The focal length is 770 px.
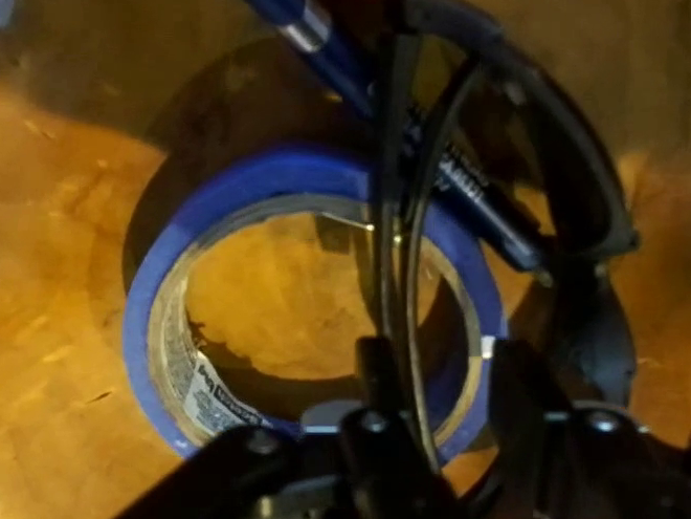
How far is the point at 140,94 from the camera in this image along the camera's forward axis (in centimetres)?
17.4

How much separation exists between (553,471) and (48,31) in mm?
128

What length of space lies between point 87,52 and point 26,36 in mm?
13

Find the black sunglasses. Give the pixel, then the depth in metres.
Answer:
(576,172), 0.156 metres

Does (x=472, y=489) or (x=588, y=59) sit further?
(x=472, y=489)

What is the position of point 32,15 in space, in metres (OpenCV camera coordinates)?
(-0.062, -0.048, 0.152)

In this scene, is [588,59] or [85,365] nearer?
[588,59]

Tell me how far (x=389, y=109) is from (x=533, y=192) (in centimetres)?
5.3

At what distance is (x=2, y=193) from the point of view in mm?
172

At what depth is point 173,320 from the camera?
0.196 metres

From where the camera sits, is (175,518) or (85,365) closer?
(175,518)

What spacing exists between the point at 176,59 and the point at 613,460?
12.1 centimetres

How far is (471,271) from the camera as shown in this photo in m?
0.178

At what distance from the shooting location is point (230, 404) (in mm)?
216

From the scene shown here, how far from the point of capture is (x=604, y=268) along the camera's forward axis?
18.7cm

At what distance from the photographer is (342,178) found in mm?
166

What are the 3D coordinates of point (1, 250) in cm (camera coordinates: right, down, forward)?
(-8.1, -0.2, 17.8)

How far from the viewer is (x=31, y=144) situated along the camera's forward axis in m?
0.168

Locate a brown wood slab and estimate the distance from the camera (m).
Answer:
(37, 361), 0.200 m
